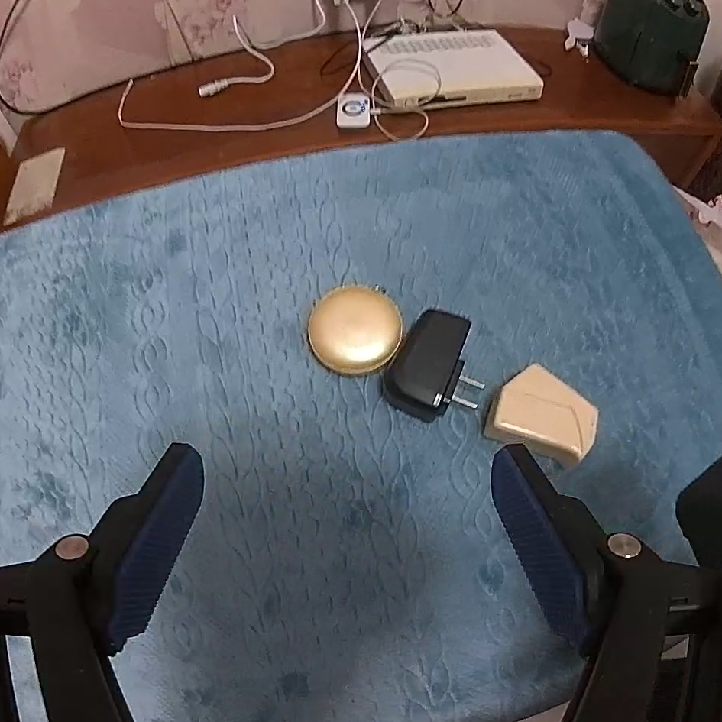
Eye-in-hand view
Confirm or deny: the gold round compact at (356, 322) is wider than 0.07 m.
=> No.
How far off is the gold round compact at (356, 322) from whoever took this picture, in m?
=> 0.26 m.
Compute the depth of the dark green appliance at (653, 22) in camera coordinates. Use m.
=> 0.69 m.
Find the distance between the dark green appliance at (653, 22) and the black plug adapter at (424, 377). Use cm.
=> 105 cm.
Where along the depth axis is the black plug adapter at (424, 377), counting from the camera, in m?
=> 0.24 m.
